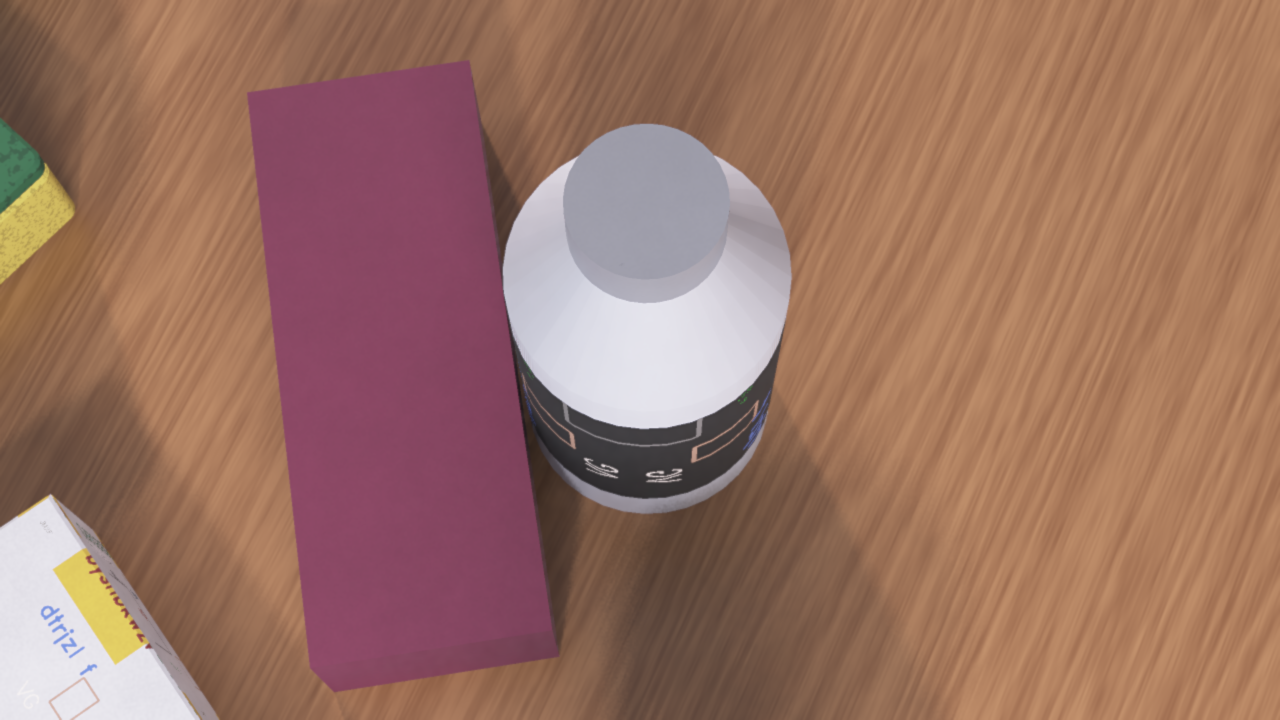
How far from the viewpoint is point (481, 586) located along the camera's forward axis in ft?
1.447

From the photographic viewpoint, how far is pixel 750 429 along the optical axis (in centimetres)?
45.2

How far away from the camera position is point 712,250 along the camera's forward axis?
369 mm

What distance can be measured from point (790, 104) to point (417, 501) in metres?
0.143

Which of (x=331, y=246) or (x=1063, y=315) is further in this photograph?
(x=1063, y=315)

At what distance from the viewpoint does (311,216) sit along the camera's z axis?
467 millimetres

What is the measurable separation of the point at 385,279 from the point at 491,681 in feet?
0.309

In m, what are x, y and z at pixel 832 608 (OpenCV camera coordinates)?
(0.044, 0.057, 0.474)

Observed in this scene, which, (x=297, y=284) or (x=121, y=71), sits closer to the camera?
(x=297, y=284)

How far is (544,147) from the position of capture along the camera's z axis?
509mm

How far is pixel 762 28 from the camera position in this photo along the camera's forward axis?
51.8 centimetres

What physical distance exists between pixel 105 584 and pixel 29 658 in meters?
0.022

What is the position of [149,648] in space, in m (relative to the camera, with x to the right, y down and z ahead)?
(-0.103, 0.061, 0.434)

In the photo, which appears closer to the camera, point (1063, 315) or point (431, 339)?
point (431, 339)

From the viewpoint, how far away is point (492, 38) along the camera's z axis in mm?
518

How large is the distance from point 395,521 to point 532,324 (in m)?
0.070

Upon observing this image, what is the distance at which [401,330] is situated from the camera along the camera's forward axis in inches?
18.05
